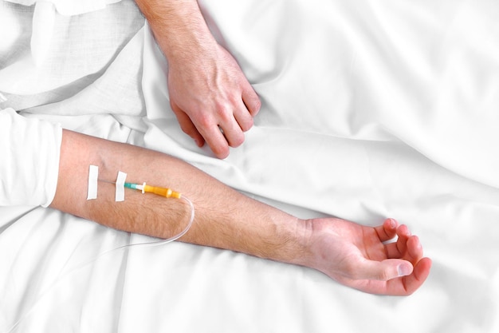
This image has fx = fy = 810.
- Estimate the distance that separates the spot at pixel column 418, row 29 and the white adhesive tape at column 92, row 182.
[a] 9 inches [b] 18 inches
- b
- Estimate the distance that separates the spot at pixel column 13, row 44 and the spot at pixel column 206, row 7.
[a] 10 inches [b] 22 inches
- a
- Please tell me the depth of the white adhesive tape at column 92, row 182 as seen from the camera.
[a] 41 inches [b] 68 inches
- a
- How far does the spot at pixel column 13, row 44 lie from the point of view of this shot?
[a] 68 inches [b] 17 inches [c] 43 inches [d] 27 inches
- c
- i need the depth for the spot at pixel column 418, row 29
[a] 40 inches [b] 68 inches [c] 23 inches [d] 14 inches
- a
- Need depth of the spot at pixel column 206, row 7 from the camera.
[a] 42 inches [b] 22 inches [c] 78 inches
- a
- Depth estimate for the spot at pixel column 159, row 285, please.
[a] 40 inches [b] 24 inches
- a
